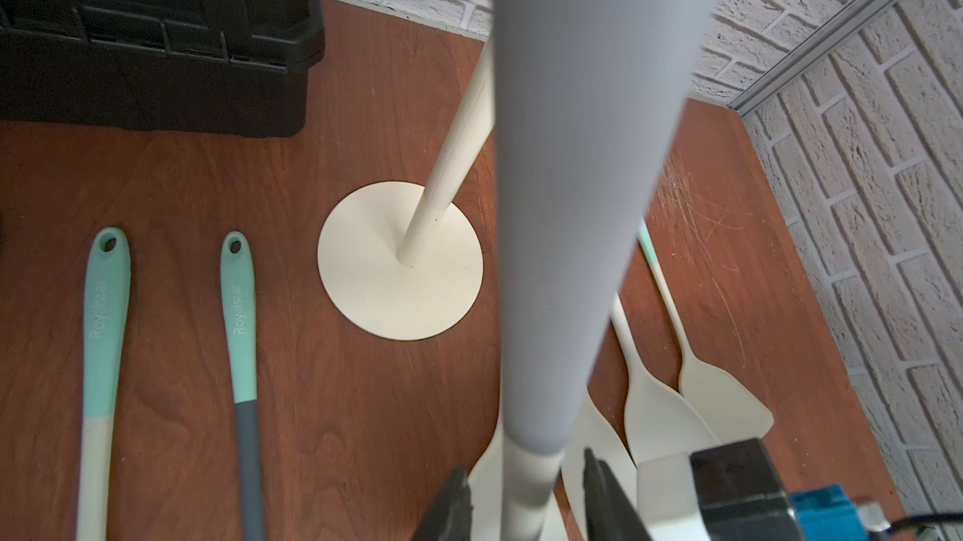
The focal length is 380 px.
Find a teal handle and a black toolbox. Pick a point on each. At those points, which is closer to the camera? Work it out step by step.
Teal handle: at (108, 256), depth ≈ 24.1 cm
Black toolbox: at (162, 14), depth ≈ 20.2 cm
Comparison: 20.2 < 24.1
Closer: black toolbox
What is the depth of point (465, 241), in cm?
36.7
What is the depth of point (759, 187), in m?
0.678
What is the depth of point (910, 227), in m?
0.562
